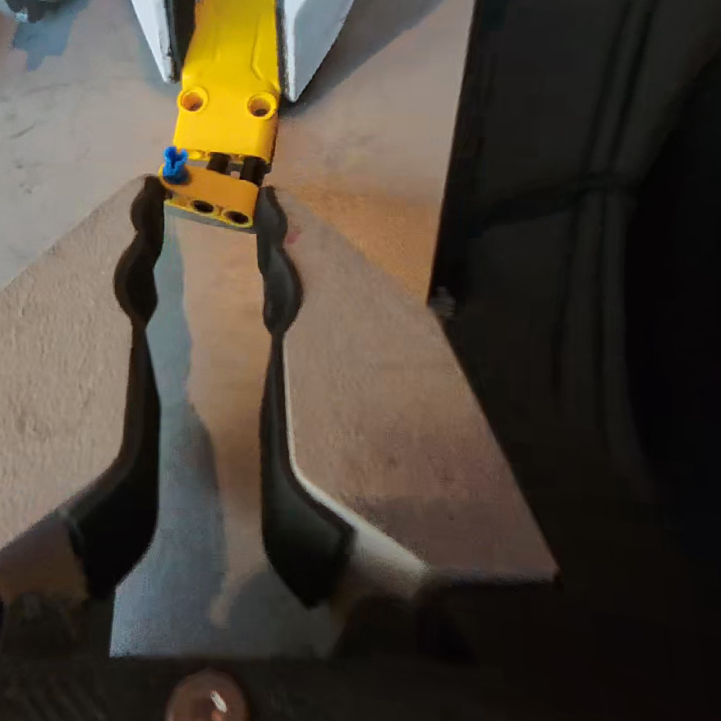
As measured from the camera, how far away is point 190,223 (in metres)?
0.149

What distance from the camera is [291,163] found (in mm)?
152

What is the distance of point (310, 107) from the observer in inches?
6.02

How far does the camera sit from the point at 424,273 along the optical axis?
0.152 meters

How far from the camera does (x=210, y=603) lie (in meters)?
0.143
